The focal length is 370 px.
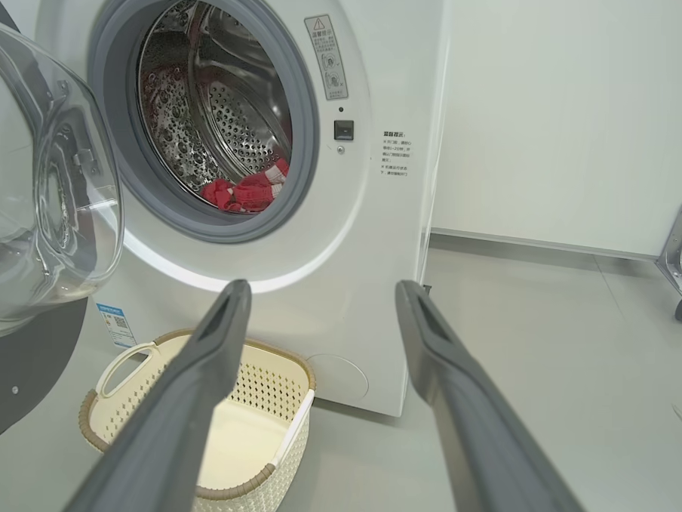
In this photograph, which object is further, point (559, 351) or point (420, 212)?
point (559, 351)

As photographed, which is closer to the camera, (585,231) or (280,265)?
(280,265)

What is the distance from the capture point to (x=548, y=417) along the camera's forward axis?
0.644 m

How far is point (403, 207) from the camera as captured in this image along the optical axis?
0.428 metres

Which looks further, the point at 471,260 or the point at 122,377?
the point at 471,260

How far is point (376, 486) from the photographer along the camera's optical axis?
0.522 metres

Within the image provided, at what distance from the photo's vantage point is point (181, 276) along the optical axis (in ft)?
1.875

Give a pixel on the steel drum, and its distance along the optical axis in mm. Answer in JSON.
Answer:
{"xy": [217, 100], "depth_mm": 849}

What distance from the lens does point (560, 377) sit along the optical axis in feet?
2.397

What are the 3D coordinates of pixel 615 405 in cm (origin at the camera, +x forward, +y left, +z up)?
(67.2, -49.2, -26.6)

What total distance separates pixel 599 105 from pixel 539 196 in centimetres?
22.6

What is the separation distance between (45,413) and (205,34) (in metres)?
0.798

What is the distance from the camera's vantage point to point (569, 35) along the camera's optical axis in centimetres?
81.6

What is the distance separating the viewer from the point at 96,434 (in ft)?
1.376

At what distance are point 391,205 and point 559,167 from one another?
0.710 metres

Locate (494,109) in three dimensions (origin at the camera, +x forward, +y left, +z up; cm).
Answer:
(92.0, -35.5, 34.0)

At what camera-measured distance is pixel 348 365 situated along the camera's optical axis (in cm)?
56.9

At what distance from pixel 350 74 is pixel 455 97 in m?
0.618
